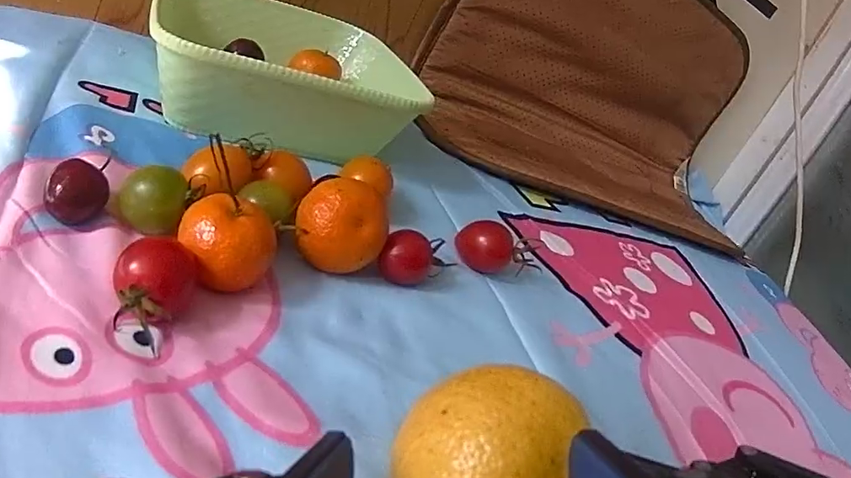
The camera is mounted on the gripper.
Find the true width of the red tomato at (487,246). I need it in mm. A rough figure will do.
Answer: 30
